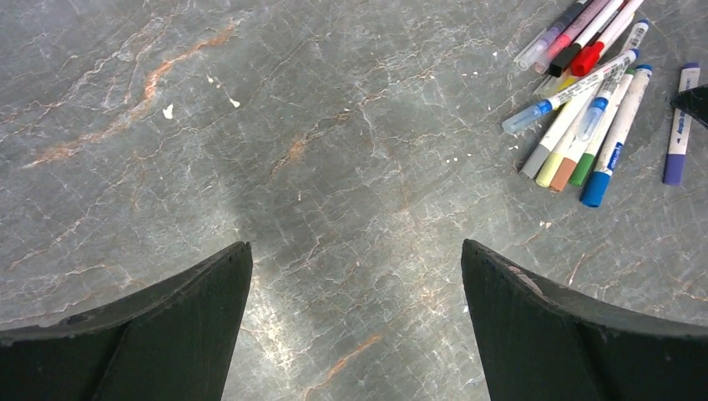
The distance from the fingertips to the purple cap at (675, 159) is 15.0 inches.
